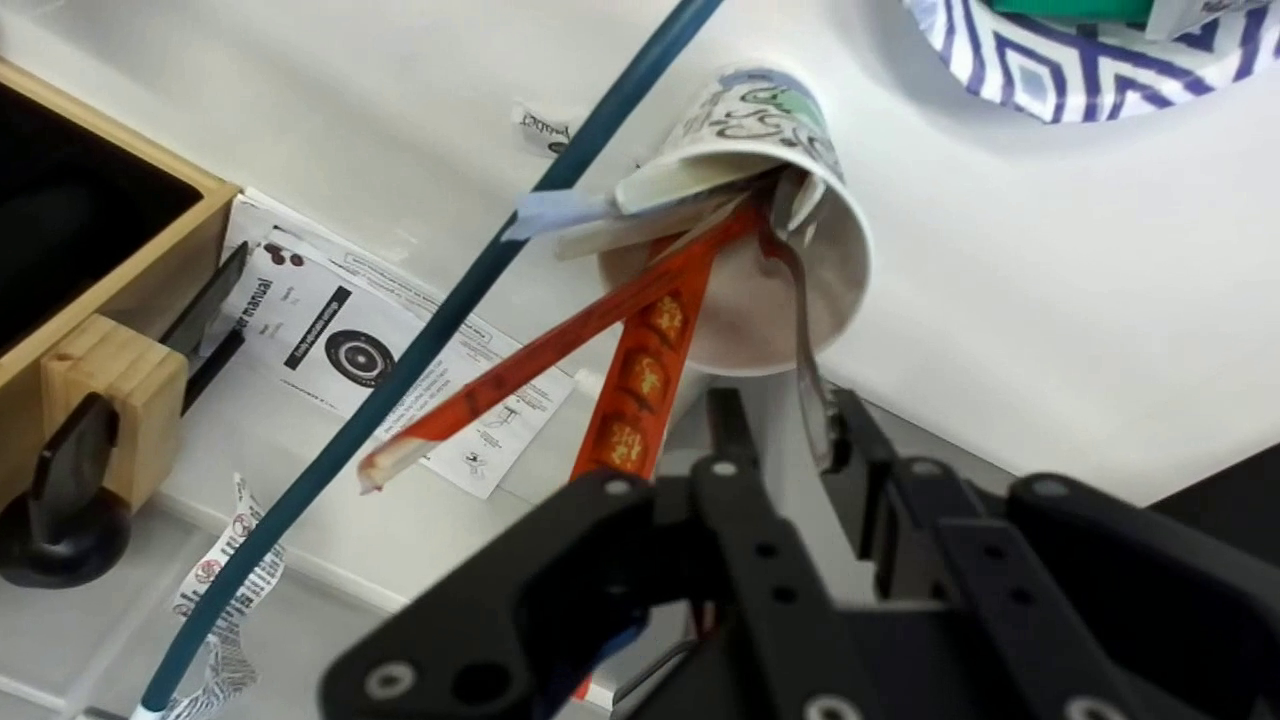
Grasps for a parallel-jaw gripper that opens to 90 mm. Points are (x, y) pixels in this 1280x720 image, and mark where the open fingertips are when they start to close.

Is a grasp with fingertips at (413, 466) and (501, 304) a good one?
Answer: No

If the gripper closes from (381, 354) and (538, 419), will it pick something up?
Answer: Yes

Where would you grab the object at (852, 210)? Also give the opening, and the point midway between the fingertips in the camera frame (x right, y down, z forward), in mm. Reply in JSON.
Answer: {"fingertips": [[390, 359], [681, 483]], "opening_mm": 88, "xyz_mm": [-29, 17, 205]}

